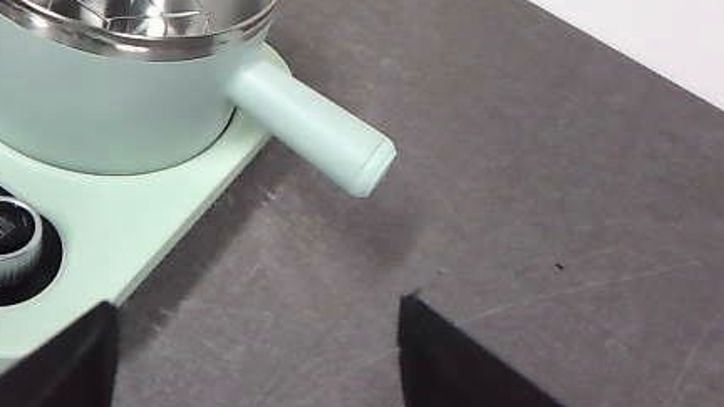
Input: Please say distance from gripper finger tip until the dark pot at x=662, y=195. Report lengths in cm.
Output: not in this picture
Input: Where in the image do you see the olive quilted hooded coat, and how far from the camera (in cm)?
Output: no olive quilted hooded coat in this image
